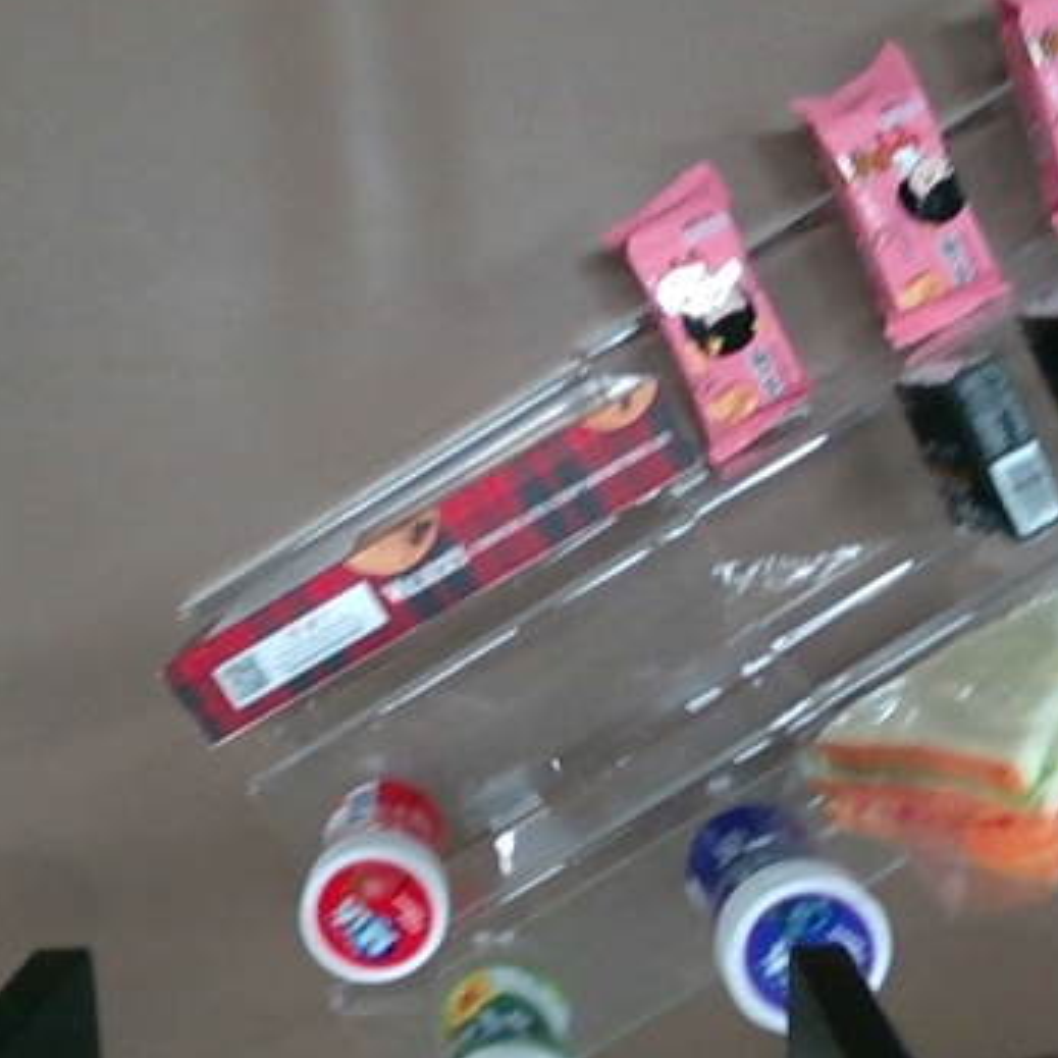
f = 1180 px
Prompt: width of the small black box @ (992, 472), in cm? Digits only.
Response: 4.5

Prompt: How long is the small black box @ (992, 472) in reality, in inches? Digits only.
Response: 3.0

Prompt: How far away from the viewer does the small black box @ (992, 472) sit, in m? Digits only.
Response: 0.458

